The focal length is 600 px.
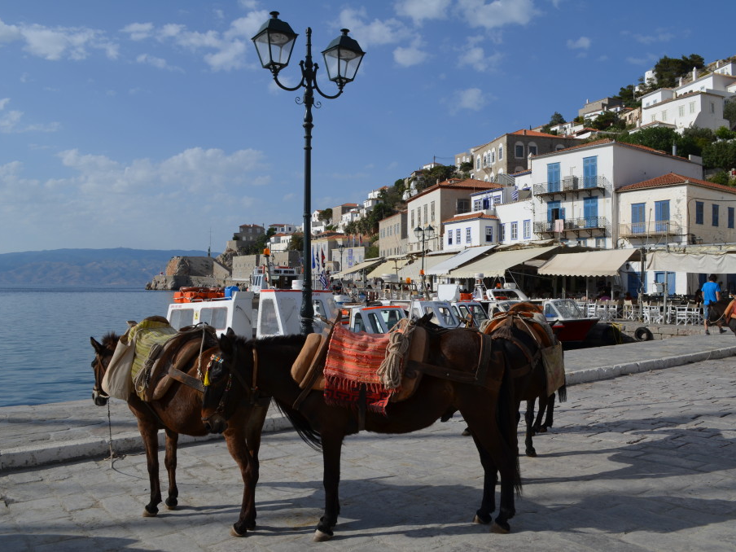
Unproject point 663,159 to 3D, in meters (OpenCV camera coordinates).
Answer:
(19.99, -7.86, 40.93)

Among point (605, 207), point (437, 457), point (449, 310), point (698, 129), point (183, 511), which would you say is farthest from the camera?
point (698, 129)

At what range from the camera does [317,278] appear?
28.0 meters

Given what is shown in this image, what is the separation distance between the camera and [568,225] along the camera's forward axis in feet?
132

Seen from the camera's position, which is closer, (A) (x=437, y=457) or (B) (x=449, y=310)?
(A) (x=437, y=457)

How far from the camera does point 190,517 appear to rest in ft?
16.6

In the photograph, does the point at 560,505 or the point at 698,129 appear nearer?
the point at 560,505

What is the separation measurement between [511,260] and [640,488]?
27374 millimetres

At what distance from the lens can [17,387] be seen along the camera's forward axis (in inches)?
832

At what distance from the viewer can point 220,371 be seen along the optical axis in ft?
15.0

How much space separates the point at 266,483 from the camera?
5.95 m

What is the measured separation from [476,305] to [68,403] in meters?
12.5

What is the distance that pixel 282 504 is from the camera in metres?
5.33

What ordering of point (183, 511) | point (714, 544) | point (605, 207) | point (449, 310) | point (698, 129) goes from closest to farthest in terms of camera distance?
point (714, 544), point (183, 511), point (449, 310), point (605, 207), point (698, 129)

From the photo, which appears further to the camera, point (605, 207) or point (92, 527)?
point (605, 207)

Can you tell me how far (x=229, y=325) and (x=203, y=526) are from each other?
9.09 meters

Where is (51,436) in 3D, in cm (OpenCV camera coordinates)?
(-392, 199, 738)

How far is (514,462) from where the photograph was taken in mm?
4854

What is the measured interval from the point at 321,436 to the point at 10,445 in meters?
4.41

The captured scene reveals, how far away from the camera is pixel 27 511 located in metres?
5.19

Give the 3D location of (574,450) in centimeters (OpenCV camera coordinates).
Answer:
(238, 202, 696)

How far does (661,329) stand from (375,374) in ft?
76.6

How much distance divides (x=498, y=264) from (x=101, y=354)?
92.9 ft
